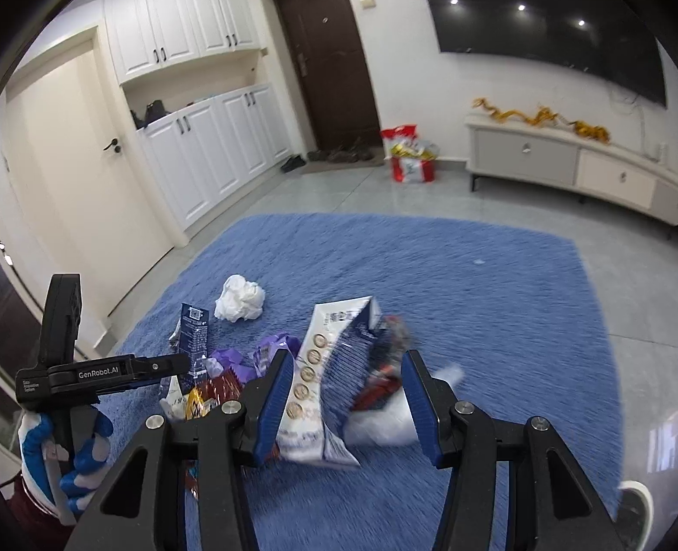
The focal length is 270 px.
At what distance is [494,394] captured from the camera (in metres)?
0.147

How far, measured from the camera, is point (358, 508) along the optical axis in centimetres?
11.6

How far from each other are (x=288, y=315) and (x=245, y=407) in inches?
7.25

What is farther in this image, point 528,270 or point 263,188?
point 263,188

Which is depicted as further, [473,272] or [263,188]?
[263,188]

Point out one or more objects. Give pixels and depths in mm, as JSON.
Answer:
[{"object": "tissue", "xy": [240, 298], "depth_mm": 259}]

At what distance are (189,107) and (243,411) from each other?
7.057 ft

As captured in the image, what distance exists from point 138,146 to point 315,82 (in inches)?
67.29

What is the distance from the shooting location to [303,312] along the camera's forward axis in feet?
0.834

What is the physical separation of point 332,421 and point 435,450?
0.285 feet

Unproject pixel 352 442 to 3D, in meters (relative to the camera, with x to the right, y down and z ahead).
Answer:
(0.008, 0.108, 0.148)

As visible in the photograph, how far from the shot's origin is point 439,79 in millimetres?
1160

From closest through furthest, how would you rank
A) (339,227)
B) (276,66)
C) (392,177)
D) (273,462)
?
(273,462)
(339,227)
(392,177)
(276,66)

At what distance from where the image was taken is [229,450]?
54 millimetres

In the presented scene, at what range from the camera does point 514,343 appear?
0.170 meters

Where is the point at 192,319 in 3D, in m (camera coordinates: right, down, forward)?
(-0.163, 0.047, 0.261)

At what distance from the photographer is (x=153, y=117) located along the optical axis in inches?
49.67

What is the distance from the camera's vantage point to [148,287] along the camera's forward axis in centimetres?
142.9
